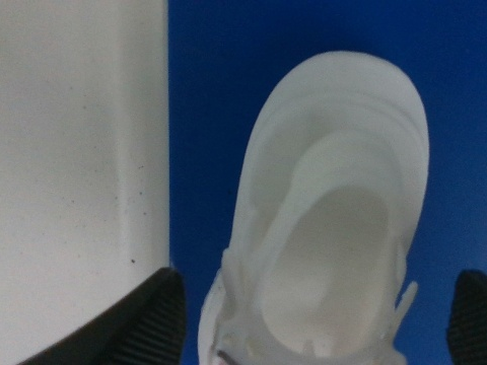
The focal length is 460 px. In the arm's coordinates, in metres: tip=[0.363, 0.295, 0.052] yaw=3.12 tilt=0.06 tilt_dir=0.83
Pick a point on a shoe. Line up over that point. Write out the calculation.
Shoe: at (322, 204)
Going straight down, the gripper lands at: (312, 267)
Gap right in the image ≈ 0.003 m
Gap up in the image ≈ 0.019 m
Image right, in the arm's axes = (cos(yaw), sin(yaw)) = (cos(3.12), sin(3.12)) = (-1.000, 0.022)
Image up, in the arm's axes = (-sin(yaw), cos(yaw)) = (-0.022, -1.000)
Move = gap right × image right + gap up × image up = 0.003 × (-1.000, 0.022) + 0.019 × (-0.022, -1.000) = (-0.003, -0.019) m
Goal = tip + move = (0.363, 0.295) + (-0.003, -0.019) = (0.360, 0.276) m
Length of the move = √((-0.003)² + (-0.019)²) = 0.019 m
Lined up before moving (within 0.02 m)? 0.019 < 0.02, so yes
